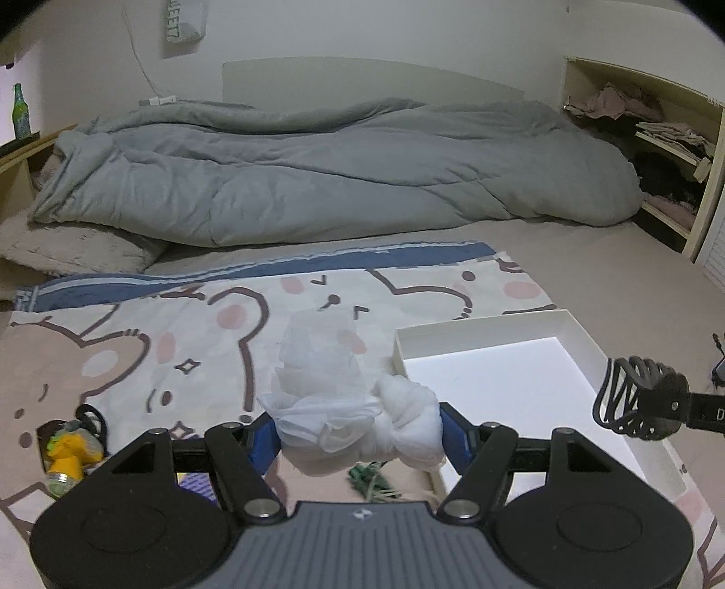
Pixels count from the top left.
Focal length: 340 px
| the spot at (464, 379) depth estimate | 40.1 cm. |
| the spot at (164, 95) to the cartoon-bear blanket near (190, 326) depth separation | 33.3 cm. |
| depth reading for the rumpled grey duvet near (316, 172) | 66.5 cm. |
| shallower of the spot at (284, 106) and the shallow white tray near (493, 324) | The shallow white tray near (493, 324). |
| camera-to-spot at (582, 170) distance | 82.6 cm. |
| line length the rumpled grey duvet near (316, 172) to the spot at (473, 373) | 52.5 cm. |
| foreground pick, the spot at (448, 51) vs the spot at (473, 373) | The spot at (473, 373). |
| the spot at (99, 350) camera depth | 39.3 cm. |
